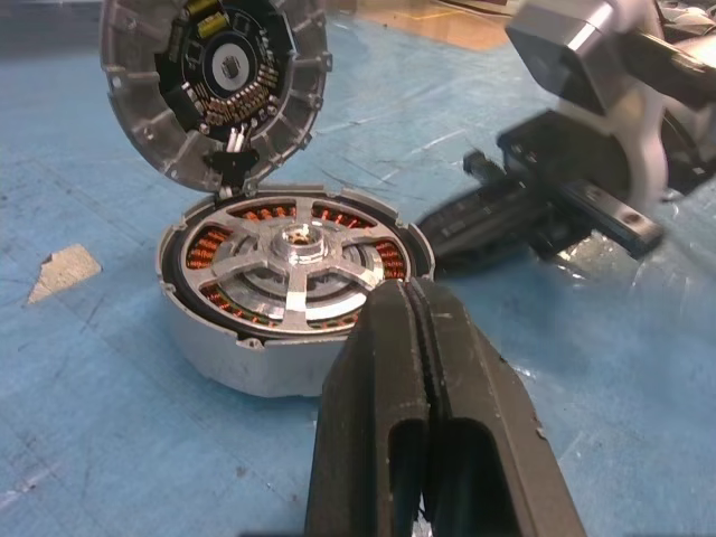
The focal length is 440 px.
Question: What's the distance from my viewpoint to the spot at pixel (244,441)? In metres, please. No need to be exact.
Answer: roughly 0.13 m

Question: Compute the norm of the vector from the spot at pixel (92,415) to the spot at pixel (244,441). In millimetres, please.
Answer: roughly 46 mm

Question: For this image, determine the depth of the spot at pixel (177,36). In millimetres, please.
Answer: roughly 142 mm

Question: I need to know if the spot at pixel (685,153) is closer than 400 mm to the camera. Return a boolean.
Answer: true

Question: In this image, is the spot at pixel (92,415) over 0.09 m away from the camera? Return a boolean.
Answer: true

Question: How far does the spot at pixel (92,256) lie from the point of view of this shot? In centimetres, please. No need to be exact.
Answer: roughly 19 cm

